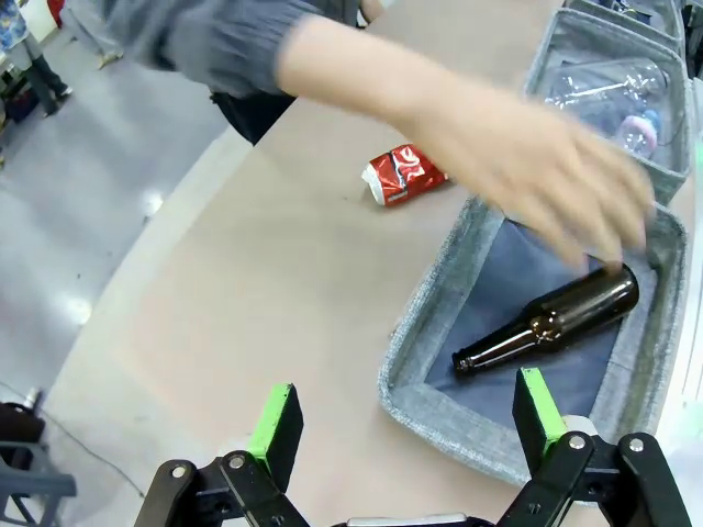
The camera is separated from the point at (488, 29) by 0.57 m.
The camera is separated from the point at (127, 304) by 1.56 m.
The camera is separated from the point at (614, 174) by 0.23 m.
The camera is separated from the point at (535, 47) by 0.54 m.
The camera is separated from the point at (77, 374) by 1.45 m.
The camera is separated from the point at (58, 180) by 2.06 m.
